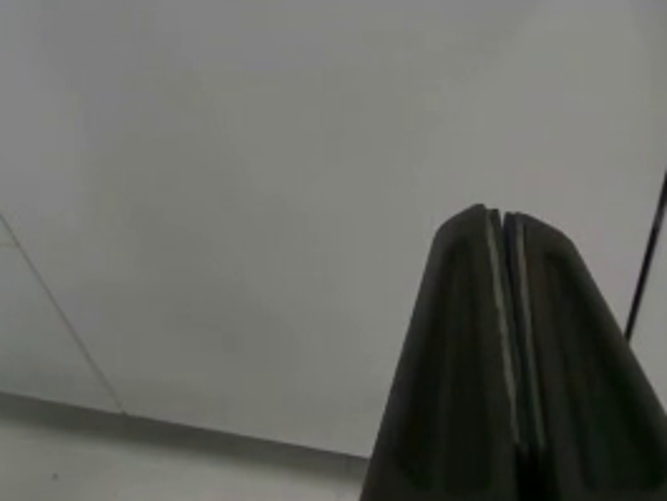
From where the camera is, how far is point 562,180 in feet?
1.394

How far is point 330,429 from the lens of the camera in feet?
2.361

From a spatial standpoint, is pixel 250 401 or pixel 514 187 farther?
pixel 250 401

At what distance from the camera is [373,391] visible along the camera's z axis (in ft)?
2.127

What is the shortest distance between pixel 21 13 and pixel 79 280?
0.235m

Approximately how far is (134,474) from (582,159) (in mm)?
575

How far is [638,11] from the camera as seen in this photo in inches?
13.32

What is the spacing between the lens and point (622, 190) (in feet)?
1.385

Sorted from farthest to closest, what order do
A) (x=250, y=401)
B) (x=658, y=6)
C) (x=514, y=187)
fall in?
(x=250, y=401) → (x=514, y=187) → (x=658, y=6)

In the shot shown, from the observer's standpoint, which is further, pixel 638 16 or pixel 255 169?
pixel 255 169

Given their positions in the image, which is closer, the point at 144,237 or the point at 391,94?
the point at 391,94

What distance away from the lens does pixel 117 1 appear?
40.2cm

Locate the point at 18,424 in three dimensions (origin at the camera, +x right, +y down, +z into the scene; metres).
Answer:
(-0.311, 0.175, 0.870)

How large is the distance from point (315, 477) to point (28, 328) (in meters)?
0.288

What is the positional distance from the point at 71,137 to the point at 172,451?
1.399 feet

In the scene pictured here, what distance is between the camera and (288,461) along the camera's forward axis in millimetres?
802

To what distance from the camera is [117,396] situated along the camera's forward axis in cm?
75.6

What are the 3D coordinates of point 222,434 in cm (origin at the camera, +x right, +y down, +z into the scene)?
(-10.7, 18.2, 83.3)

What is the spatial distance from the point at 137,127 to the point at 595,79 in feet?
0.806

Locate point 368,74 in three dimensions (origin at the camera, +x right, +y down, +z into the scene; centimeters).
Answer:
(1.8, -8.4, 40.1)

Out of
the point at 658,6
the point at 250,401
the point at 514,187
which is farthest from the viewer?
the point at 250,401

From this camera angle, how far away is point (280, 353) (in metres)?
0.635

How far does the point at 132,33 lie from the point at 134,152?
0.286 ft
